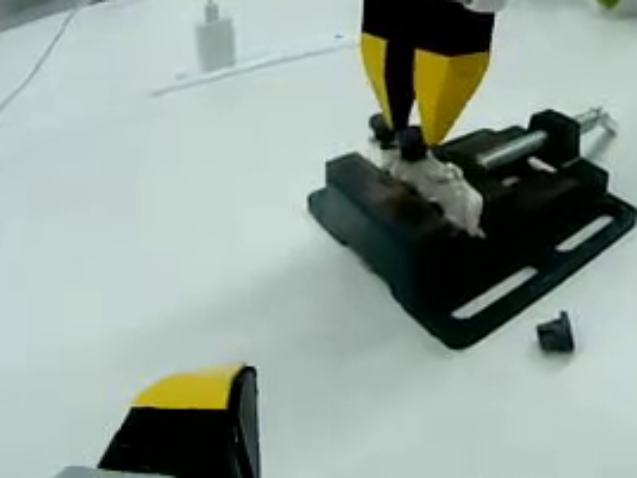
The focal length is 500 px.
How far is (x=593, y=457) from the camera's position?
0.16 meters

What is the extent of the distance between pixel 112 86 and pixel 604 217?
0.50m

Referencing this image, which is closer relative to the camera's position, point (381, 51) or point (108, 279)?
point (381, 51)

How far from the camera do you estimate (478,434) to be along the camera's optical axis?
0.18 metres

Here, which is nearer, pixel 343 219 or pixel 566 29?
pixel 343 219

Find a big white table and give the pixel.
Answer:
[8, 227]

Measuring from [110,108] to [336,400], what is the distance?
388 millimetres

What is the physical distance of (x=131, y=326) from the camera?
24.2 cm

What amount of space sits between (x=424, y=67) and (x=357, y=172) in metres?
0.07

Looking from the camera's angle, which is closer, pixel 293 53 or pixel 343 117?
pixel 343 117

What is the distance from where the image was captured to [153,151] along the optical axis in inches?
15.08

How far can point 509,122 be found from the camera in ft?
1.21

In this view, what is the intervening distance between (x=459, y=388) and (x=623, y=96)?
1.186ft

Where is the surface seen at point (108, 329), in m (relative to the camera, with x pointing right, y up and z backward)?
(-0.111, -0.048, -0.242)

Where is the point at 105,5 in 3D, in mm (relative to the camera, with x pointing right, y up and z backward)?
(-477, 433, -902)

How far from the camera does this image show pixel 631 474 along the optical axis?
0.15 metres

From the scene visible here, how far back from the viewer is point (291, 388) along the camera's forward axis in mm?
207

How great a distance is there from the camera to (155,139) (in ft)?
1.31
